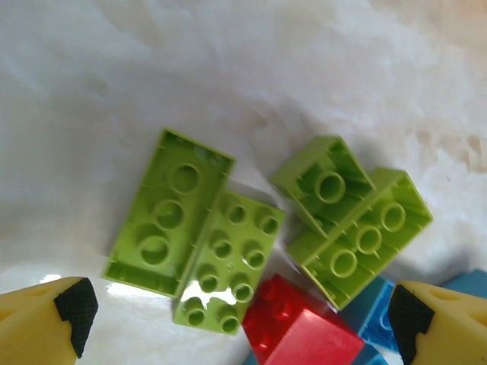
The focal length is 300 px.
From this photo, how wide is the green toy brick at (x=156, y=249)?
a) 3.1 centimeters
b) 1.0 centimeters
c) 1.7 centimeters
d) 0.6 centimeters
a

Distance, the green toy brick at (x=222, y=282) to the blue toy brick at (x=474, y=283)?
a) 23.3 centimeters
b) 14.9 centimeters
b

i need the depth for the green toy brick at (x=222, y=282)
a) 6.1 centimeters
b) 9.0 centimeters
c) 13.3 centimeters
c

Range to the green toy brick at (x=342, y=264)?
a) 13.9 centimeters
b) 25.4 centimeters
a

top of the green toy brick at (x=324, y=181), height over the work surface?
2.4 centimeters

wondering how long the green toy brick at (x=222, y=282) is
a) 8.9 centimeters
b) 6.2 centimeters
b

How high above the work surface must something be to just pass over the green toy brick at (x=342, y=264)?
2.4 centimeters

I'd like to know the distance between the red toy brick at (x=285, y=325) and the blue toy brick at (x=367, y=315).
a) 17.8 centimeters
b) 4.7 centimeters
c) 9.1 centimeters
b

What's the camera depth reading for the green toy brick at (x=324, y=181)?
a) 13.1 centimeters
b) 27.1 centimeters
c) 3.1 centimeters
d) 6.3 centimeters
a

